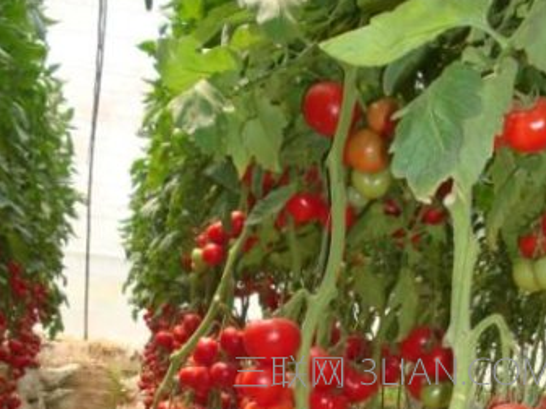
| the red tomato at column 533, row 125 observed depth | 1.60 m |
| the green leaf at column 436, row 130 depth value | 1.42 m |
